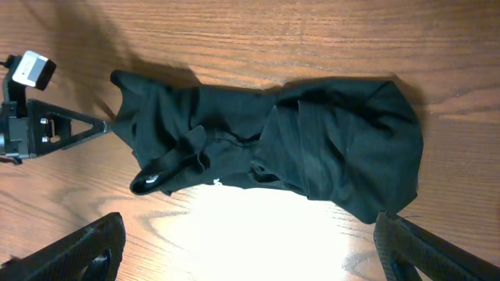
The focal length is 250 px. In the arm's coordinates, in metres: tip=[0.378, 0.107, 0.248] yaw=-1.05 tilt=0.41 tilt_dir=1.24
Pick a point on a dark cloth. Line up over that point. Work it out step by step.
Dark cloth: at (320, 140)
Going straight down, the gripper lands at: (298, 148)
Error right in the picture ≈ 0.026 m
Error up in the picture ≈ 0.011 m
Picture right, in the arm's axes = (cos(yaw), sin(yaw)) = (cos(-1.05), sin(-1.05)) = (0.498, -0.867)
Picture up, in the arm's axes = (-sin(yaw), cos(yaw)) = (0.867, 0.498)
Move = error right × picture right + error up × picture up = 0.026 × (0.498, -0.867) + 0.011 × (0.867, 0.498) = (0.022, -0.017) m
Goal = tip + move = (0.378, 0.107) + (0.022, -0.017) = (0.400, 0.090) m
Distance to move = √(0.022² + (-0.017)²) = 0.028 m
Lined up to begin with (within 0.02 m)? 0.028 ≥ 0.02, so no
